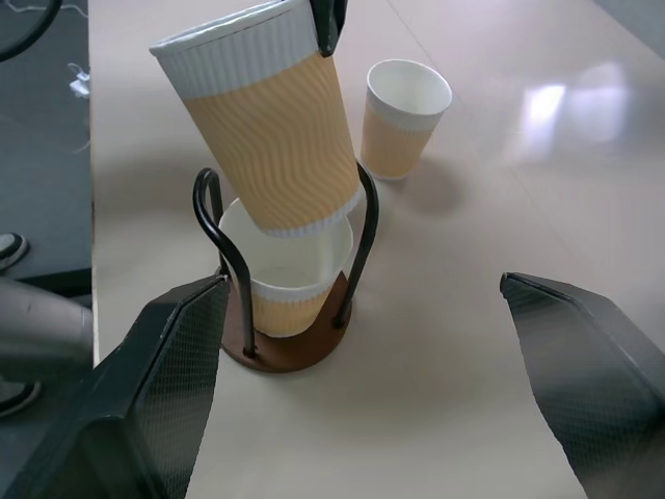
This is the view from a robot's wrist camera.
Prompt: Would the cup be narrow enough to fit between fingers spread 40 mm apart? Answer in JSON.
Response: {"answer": false}

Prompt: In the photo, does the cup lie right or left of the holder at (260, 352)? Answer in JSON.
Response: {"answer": "right"}

